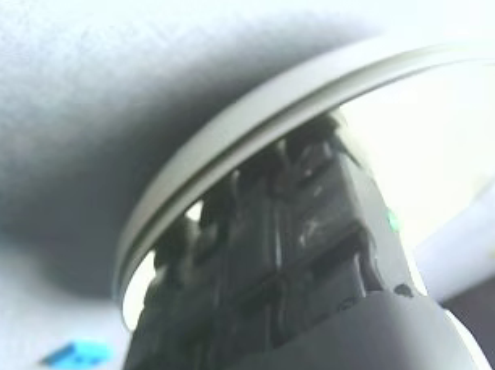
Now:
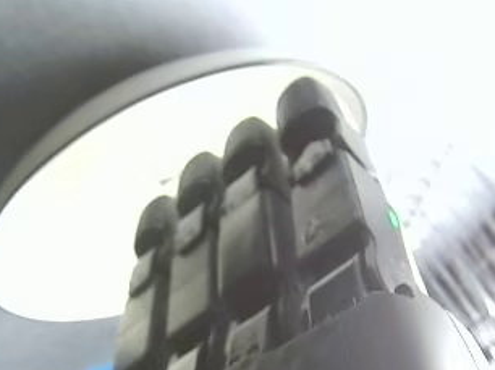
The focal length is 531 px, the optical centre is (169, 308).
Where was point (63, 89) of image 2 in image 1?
[185, 97]
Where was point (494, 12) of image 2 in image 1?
out of view
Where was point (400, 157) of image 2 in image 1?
out of view
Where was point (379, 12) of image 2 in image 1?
out of view
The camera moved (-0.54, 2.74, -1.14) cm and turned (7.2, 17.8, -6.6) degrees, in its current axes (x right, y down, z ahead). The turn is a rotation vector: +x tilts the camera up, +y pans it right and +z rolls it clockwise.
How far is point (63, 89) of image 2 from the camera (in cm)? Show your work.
In image 1: (185, 97)
Lens distortion: small
With the camera's turn undone = (185, 97) rotated by (-7.2, -17.8, 6.6) degrees = (40, 159)
Shift in y = 159 − 89 = 70 px
Pixels from centre = 159 − 308 = -149 px
Depth = (focal length × move down − pixels from centre × move ahead) ÷ shift = (531 × 2.74 − (-149) × (-1.14)) ÷ 70 = (1454.94 − 169.86) ÷ 70 = 1285.08 ÷ 70 = 18.4 cm
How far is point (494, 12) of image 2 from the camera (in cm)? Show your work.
In image 1: out of view, so can't triangulate
Estimated depth ≈ 24.3 cm
